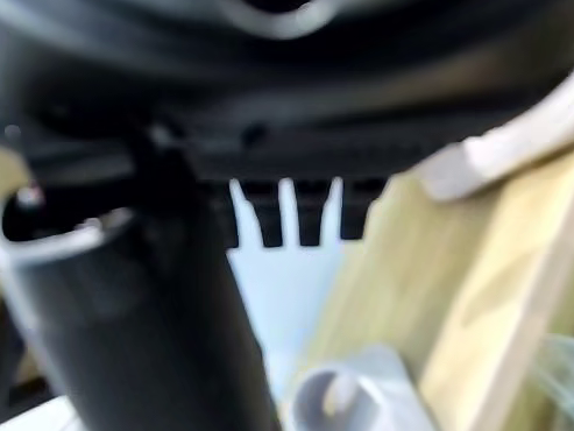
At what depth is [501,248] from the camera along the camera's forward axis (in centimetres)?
19.8

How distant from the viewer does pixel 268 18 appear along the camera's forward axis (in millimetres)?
46

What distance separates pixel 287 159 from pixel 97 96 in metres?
0.030

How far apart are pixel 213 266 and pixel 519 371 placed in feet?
0.533

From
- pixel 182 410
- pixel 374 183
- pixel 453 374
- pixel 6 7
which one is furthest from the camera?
pixel 453 374

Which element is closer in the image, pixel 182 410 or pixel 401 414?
pixel 182 410

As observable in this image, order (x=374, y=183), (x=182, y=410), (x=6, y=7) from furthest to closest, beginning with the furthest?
(x=374, y=183) > (x=182, y=410) > (x=6, y=7)

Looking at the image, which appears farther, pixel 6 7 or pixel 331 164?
pixel 331 164

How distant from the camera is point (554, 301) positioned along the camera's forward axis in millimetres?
154

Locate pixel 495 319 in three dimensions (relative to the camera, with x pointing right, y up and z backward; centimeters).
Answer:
(10.9, -5.4, -17.4)

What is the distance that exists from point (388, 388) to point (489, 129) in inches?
7.60

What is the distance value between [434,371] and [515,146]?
0.478 ft

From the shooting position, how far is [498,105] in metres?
0.053

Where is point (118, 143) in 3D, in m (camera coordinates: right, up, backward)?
(-0.026, 0.011, -0.057)

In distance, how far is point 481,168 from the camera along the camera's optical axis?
0.784 feet

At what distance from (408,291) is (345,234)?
0.205 metres

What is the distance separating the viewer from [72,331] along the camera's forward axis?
0.058 metres

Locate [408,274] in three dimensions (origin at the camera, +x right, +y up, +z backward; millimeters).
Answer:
(111, -54, -313)

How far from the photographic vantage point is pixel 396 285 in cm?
32.0

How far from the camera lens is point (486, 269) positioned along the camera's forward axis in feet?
0.667

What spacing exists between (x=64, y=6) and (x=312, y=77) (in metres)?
0.030

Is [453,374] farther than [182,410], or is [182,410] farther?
[453,374]

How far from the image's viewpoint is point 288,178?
71 mm
